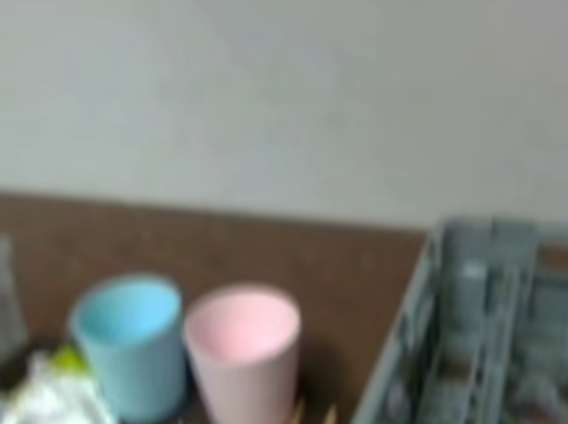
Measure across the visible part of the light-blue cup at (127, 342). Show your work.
True size: about 10.5 cm
Opposite edges: (123, 278), (133, 422)
Size in the image = sqrt((133 - 123)^2 + (422 - 278)^2) = 144 px
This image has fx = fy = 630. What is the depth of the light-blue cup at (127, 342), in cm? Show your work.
Distance from the camera = focal length * true size / size in the image = 630 * 10.5 / 144 = 45.9 cm
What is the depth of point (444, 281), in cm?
47.3
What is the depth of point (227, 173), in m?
0.721
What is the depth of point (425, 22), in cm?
55.4
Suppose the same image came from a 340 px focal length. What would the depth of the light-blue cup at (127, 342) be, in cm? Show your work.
Distance from the camera = focal length * true size / size in the image = 340 * 10.5 / 144 = 24.8 cm
